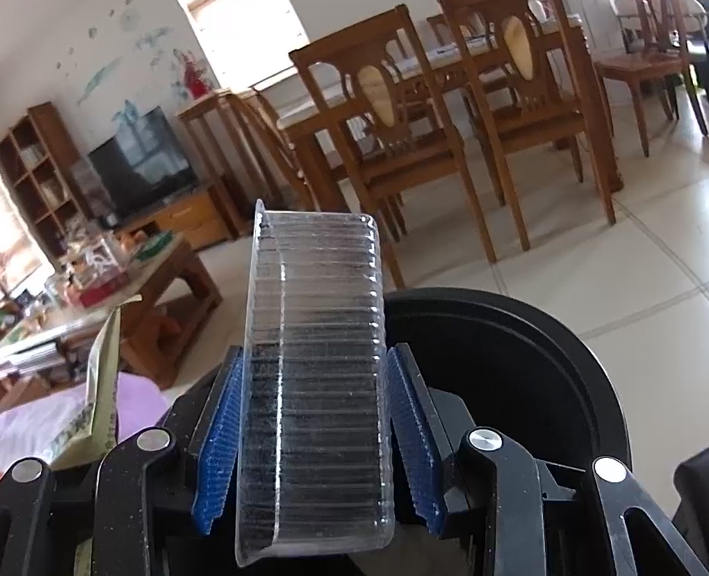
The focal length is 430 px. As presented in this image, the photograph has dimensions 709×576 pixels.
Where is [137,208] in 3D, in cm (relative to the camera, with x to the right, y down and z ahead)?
(-193.5, -69.7, 347.2)

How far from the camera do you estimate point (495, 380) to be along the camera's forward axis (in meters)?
0.24

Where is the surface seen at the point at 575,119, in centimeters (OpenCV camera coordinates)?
(84.3, -60.7, 136.8)

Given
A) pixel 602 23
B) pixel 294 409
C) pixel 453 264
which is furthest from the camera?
pixel 602 23

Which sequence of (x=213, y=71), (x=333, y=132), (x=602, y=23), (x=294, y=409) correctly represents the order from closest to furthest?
(x=294, y=409)
(x=333, y=132)
(x=602, y=23)
(x=213, y=71)

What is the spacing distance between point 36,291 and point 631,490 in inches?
113.89

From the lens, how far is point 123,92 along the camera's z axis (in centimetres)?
319.5

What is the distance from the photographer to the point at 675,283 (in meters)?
1.11

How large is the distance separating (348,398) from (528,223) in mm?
1874

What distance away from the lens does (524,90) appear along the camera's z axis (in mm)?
1345

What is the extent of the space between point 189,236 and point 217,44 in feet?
5.43

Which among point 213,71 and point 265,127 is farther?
point 213,71

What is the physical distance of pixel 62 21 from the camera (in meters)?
2.81

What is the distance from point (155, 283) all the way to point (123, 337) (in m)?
0.34

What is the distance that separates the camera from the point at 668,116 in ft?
6.56

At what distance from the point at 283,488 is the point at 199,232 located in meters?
3.47

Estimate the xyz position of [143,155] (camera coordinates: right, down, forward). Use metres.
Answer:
(-1.781, -1.119, 3.221)

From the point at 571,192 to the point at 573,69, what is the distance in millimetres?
704

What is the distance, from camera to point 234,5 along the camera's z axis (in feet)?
9.42

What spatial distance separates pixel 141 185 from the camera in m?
3.36

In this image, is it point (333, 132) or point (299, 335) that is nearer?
point (299, 335)

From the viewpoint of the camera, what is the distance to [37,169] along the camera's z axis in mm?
3284

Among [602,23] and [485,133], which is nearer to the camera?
[485,133]
